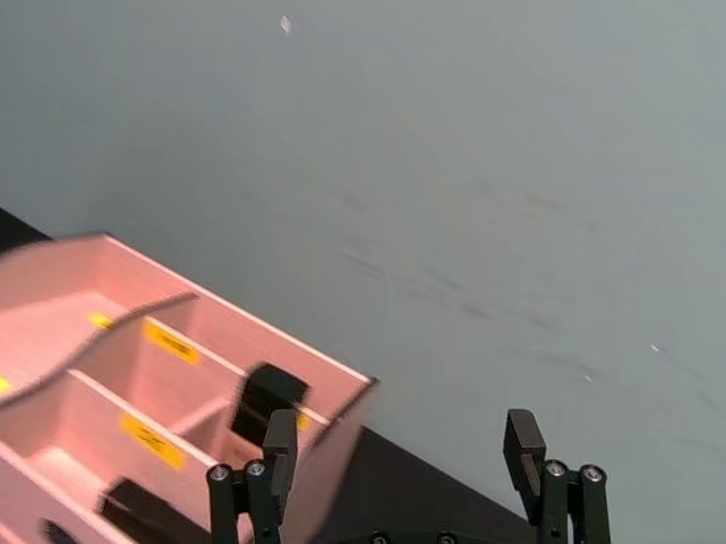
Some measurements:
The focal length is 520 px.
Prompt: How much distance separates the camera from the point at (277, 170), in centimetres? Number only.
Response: 56.6

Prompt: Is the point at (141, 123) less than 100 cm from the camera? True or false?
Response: true

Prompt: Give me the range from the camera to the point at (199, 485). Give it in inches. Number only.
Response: 12.0

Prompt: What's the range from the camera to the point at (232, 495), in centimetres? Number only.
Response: 13.5

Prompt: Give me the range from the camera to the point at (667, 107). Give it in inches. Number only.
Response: 16.0

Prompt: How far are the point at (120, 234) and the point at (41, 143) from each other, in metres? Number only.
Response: 0.179

